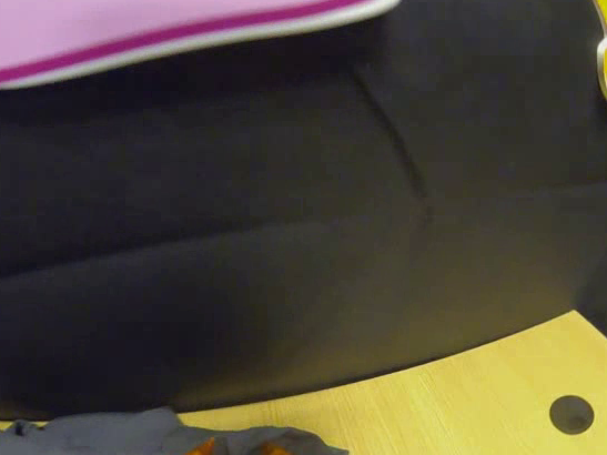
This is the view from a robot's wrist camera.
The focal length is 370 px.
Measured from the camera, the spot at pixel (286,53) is 11 cm away.
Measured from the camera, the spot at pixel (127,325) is 16 cm away.
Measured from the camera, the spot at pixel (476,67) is 13 cm away.
